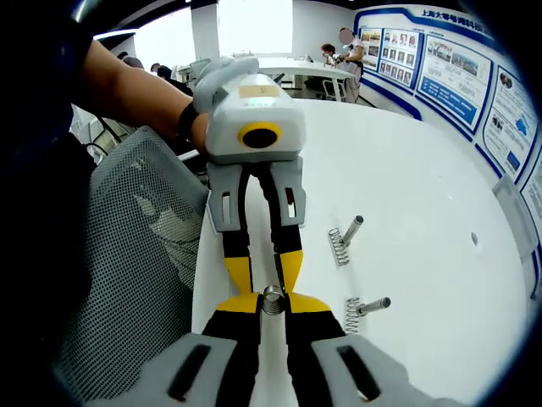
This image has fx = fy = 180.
How far back from the lens is pixel <256, 253>? Reply in plain English.
Answer:
Around 23.0 cm.
What's the camera depth reading for pixel <278, 147>? Reply in plain English.
Answer:
I'd say 12.8 cm.
What's the depth to pixel <307, 154>? Reply in plain English.
Answer:
It's 36.5 cm away.
camera to pixel <271, 346> distance pls
Reply in plain English.
Answer:
15.6 cm or so.
So how far away from us is pixel <296, 202> in this picture? Reply in plain English.
Answer:
About 15.3 cm from the camera.
